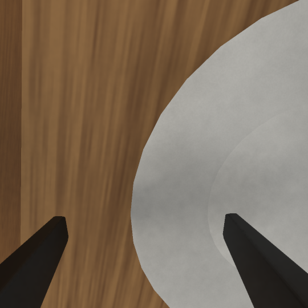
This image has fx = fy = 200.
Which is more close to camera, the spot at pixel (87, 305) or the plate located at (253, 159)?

plate located at (253, 159)

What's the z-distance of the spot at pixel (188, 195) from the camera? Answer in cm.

11.3

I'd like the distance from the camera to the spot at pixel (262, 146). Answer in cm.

11.3

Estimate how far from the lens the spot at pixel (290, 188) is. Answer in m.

0.121

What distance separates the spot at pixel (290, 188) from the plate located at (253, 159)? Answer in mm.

30

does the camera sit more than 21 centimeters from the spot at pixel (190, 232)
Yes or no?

No.

